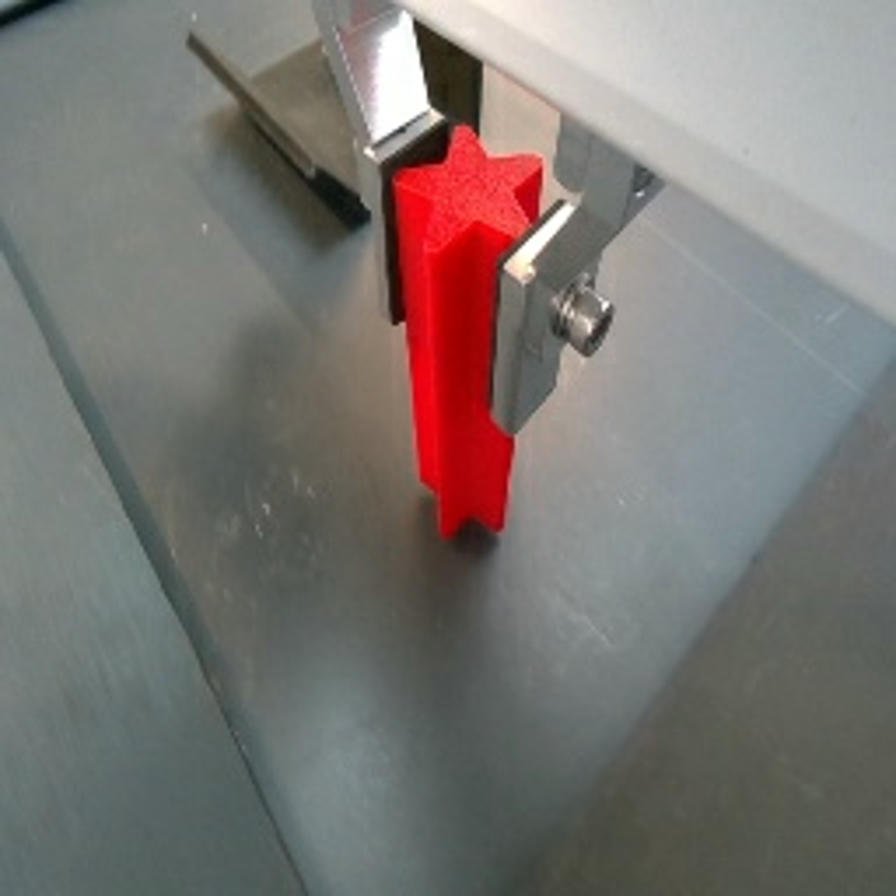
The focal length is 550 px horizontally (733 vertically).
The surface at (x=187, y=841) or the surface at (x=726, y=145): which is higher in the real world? the surface at (x=726, y=145)
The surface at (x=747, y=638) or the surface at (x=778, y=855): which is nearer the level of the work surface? the surface at (x=747, y=638)
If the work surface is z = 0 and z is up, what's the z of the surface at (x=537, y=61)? 14.0 cm
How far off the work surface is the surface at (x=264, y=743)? 0.0 cm
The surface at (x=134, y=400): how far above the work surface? 0.0 cm
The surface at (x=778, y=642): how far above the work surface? 2.6 cm
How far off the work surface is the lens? 18.4 cm
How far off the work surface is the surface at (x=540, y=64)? 14.0 cm
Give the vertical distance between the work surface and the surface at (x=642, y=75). 14.5 cm
